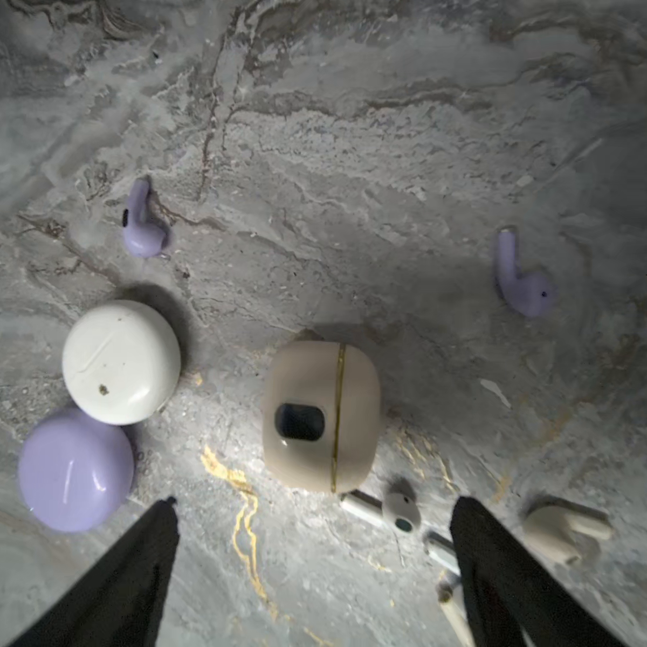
> Would the white plastic charging case seen at x=119, y=362 get closer to the centre if the camera's view shifted right?
No
> If you covered the left half of this photo with your hand, would most of the glossy lavender earbud seen at x=141, y=232 still be visible?
No
